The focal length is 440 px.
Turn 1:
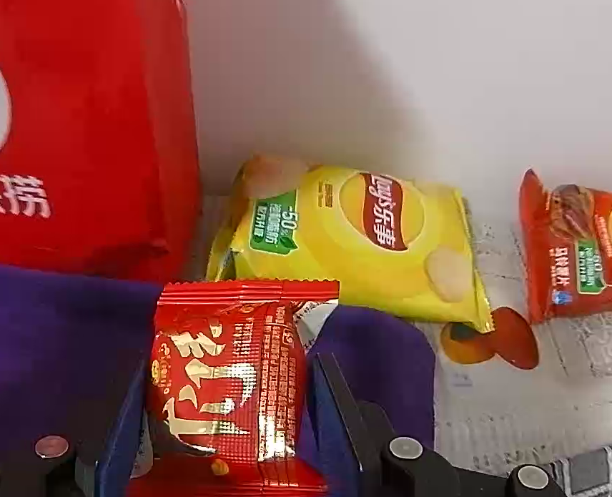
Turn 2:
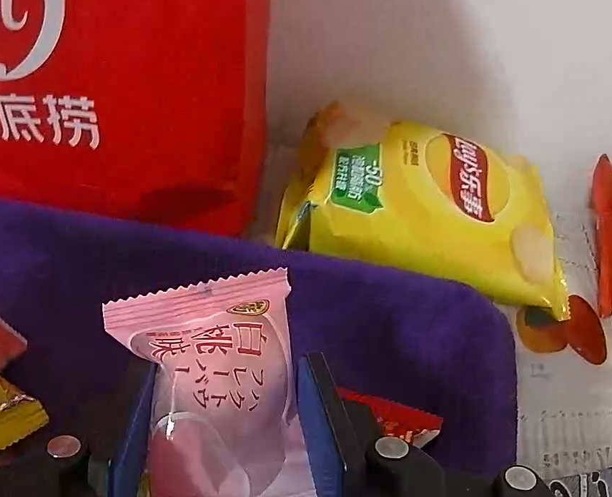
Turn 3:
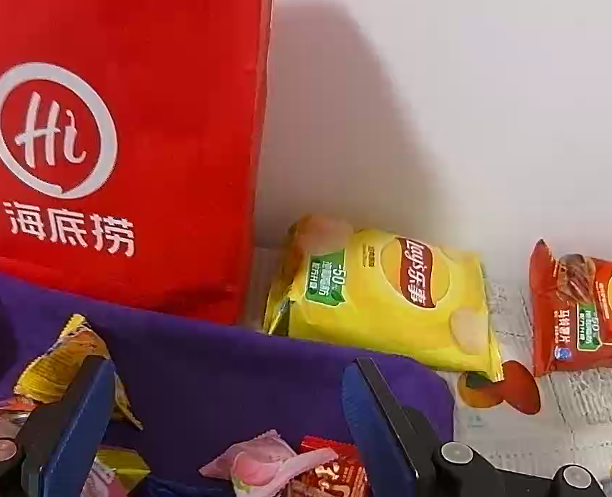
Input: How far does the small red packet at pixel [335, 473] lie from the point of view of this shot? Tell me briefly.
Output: Roughly 19.6 cm from the viewpoint.
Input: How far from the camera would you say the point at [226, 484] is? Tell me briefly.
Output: 22.6 cm from the camera.
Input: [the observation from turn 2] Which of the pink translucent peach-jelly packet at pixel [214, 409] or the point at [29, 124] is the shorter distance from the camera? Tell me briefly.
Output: The pink translucent peach-jelly packet at pixel [214, 409] is closest.
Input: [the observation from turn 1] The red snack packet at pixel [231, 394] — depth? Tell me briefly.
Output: Somewhere near 9.8 cm.
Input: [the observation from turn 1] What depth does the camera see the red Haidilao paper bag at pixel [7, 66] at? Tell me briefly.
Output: The camera is 14.5 cm from the red Haidilao paper bag at pixel [7, 66].
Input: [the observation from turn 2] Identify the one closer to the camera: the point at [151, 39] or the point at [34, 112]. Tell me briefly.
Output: The point at [151, 39] is nearer.
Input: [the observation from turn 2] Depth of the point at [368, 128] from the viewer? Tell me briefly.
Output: The depth is 25.9 cm.
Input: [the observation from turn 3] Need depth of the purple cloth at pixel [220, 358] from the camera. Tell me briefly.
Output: Looks like 27.6 cm.
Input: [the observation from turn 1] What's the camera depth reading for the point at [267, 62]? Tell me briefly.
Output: The camera is 28.8 cm from the point at [267, 62].
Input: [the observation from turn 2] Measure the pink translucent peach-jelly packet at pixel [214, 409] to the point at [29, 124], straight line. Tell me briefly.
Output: Best guess: 16.4 cm.
